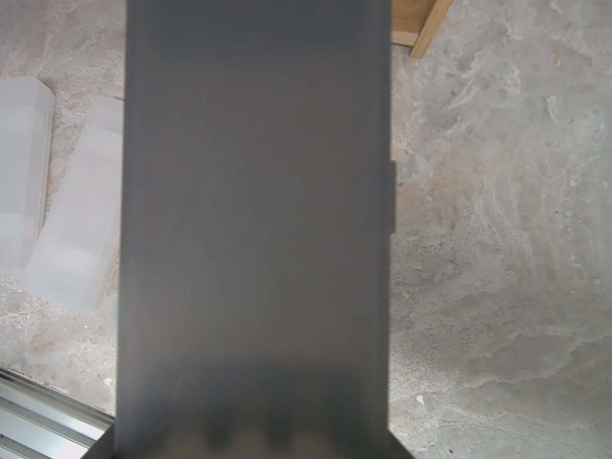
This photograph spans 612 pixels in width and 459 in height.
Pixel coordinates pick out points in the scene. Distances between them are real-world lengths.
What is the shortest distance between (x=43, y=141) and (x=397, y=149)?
14.74 inches

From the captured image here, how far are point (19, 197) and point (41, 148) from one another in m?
0.056

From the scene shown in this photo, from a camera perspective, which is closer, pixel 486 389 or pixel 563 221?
pixel 486 389

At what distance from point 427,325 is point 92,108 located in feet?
1.305

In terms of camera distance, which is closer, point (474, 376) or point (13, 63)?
point (474, 376)

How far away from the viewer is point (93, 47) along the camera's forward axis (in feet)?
1.077

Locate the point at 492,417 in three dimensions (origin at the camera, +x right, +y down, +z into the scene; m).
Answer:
(0.146, 0.142, 0.264)

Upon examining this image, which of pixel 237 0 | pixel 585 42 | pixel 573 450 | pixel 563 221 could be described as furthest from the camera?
pixel 585 42

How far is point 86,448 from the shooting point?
0.762ft

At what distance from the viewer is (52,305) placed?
261mm

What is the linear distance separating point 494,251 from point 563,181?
82 millimetres

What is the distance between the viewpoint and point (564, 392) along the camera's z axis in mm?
272

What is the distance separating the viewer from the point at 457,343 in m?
0.275

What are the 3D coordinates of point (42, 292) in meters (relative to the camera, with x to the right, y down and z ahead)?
(-0.255, 0.056, 0.242)

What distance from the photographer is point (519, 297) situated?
0.287 meters

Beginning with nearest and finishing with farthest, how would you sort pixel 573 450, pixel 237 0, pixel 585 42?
pixel 237 0, pixel 573 450, pixel 585 42

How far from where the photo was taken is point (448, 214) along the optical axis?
0.985ft

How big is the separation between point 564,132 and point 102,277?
1.461ft

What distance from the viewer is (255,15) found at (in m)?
0.075

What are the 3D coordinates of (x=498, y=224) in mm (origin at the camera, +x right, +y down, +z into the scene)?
(162, -2, 300)

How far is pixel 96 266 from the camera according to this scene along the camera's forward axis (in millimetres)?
267

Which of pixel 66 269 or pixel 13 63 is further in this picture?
pixel 13 63

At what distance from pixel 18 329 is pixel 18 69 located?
0.294 m
